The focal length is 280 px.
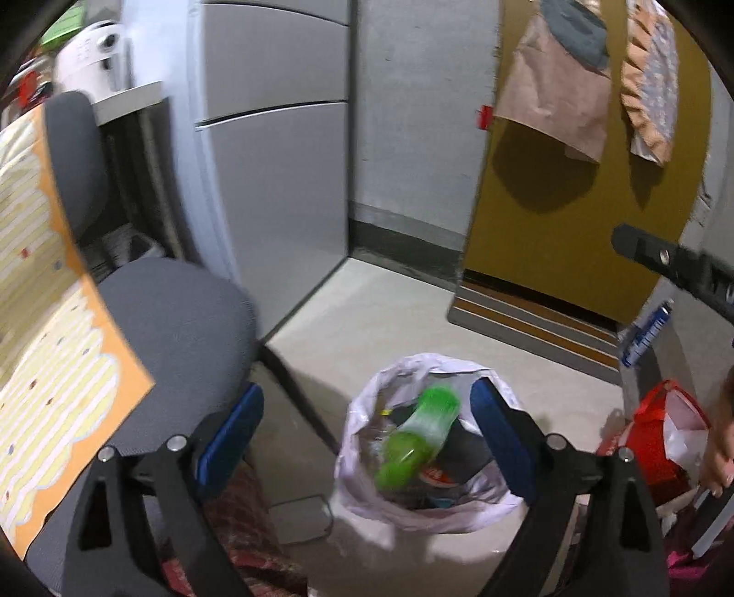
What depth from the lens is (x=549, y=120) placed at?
403mm

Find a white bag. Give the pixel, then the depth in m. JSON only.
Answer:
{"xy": [440, 360], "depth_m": 0.430}

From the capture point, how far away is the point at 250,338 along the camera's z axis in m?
0.220

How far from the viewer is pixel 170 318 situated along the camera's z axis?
21.9 cm

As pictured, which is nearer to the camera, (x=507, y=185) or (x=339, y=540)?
(x=339, y=540)

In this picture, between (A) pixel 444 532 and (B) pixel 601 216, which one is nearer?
(A) pixel 444 532

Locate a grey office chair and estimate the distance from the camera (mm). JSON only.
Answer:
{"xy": [183, 321], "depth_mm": 217}

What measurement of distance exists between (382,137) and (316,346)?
0.704 m

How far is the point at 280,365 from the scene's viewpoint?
0.258m

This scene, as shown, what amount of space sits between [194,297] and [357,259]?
90.3cm

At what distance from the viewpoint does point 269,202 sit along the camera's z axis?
61.0 cm

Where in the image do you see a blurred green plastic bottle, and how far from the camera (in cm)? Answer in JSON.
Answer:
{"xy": [417, 436], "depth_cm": 32.2}

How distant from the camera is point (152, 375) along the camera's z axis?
0.572 feet

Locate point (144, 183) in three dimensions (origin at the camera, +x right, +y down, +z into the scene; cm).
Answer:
(-51.8, -29.5, 45.9)

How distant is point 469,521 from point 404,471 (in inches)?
4.27

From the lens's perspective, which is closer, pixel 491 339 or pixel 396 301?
pixel 491 339

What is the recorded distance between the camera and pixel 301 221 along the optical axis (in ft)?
2.477

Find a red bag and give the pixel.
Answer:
(656,431)

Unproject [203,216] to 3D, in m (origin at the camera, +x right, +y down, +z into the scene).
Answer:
(-0.367, -0.212, 0.539)

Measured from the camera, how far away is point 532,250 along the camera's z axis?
0.770 m

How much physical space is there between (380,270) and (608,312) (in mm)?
906
